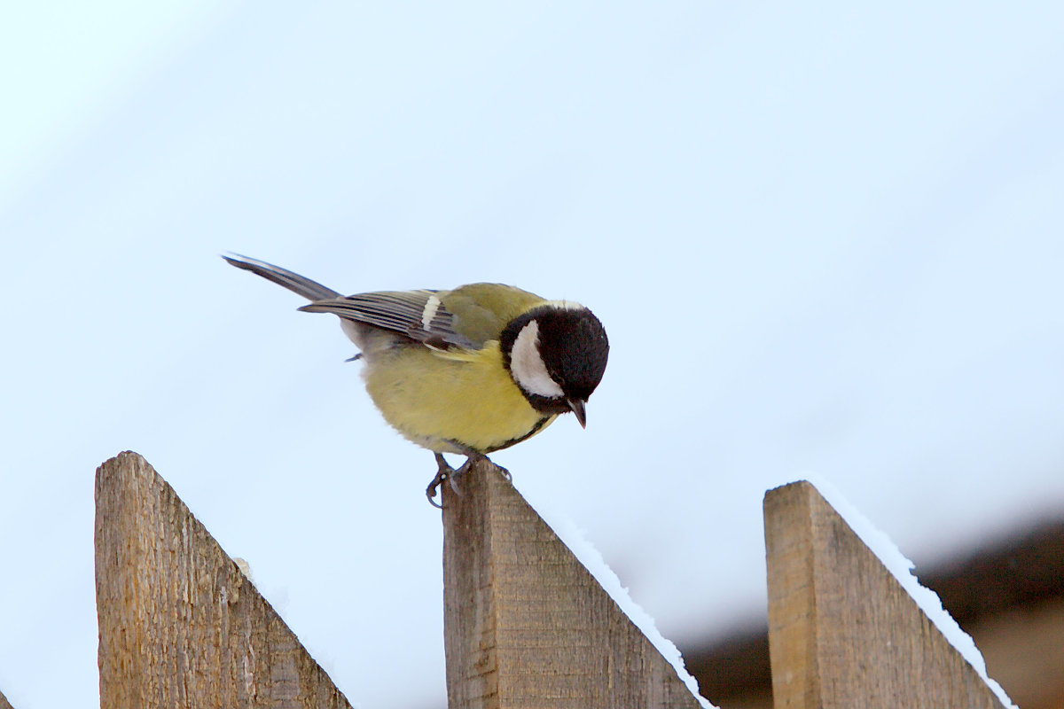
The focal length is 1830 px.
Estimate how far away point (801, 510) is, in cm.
36.5
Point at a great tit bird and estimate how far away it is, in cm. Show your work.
Location: (462, 359)
Opposite edges: (222, 257), (590, 391)
Span in pixels = √((590 − 222)² + (391 − 257)²) = 392 px
True span ≈ 13.0 cm
Depth = focal length × true span / span in pixels = 1830 × 13.0 / 392 = 60.7 cm
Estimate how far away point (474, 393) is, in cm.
60.1
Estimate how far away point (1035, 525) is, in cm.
42.7
